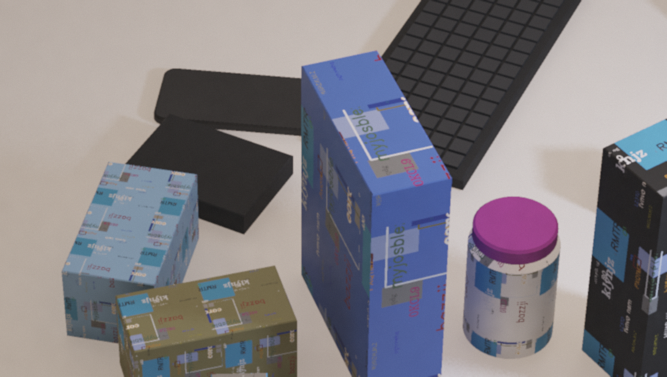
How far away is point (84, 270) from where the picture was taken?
6.349ft

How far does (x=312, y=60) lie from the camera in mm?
2248

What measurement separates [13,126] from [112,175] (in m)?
0.19

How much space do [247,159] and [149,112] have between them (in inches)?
4.94

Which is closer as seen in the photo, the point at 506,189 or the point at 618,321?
the point at 618,321

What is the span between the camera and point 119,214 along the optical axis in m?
1.99

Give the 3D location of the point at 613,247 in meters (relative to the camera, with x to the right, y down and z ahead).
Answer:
(0.209, 0.044, 1.876)

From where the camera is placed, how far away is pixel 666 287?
186.5 cm

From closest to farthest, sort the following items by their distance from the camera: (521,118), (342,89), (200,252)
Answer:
(342,89) < (200,252) < (521,118)

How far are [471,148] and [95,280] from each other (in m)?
0.38

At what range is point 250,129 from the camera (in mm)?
2168

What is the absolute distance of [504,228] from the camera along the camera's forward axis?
1.91m

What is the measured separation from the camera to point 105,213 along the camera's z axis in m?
1.99

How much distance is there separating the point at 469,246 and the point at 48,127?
1.457 ft

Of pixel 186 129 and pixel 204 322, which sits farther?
pixel 186 129

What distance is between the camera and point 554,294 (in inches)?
76.41

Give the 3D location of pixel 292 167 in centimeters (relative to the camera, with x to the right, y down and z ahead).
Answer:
(-3.4, -1.8, 212.5)
